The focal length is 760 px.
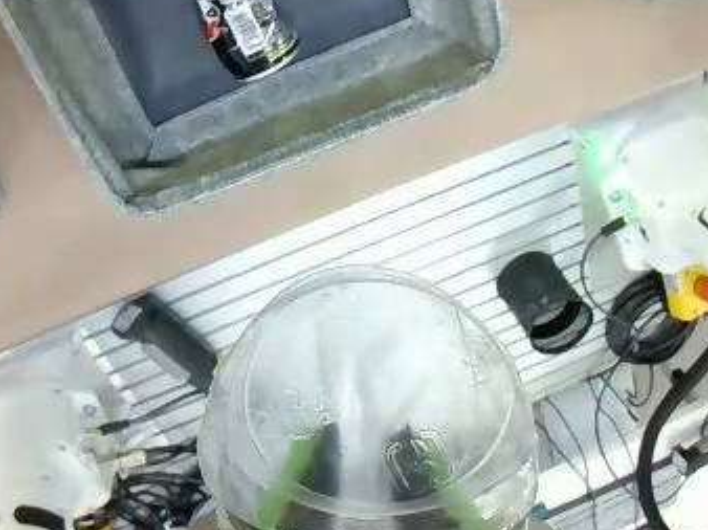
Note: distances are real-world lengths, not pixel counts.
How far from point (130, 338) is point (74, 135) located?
371 millimetres

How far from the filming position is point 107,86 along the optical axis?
0.500m

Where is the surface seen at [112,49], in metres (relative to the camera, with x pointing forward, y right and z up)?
(0.487, -0.164, 0.148)

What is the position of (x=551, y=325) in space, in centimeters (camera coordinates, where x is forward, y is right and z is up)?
(86.7, 23.1, -7.0)

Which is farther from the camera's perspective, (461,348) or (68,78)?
(68,78)

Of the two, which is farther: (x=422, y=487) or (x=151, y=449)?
(x=151, y=449)

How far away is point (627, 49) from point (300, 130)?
11.61 inches

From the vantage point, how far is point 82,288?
0.599m

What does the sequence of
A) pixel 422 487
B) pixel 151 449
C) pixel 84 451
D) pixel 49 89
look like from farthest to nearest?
pixel 151 449 > pixel 84 451 > pixel 49 89 > pixel 422 487

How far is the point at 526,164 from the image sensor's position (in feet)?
2.700

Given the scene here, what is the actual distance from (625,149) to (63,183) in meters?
0.597

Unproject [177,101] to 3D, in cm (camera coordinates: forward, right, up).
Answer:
(52.5, -12.5, 11.7)

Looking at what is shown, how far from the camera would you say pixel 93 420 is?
82.8 cm

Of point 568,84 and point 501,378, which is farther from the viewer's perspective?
point 568,84

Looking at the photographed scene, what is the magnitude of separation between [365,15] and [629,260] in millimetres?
548

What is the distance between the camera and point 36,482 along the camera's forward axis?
0.706 meters

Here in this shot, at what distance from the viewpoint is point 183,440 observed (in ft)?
2.989

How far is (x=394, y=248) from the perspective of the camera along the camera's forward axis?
0.841m

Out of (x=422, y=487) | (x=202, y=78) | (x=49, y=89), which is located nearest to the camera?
(x=422, y=487)

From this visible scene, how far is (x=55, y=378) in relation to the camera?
2.652 feet

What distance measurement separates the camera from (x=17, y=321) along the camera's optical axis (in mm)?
600

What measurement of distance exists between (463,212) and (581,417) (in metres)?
0.422

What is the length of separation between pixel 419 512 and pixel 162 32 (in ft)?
1.503
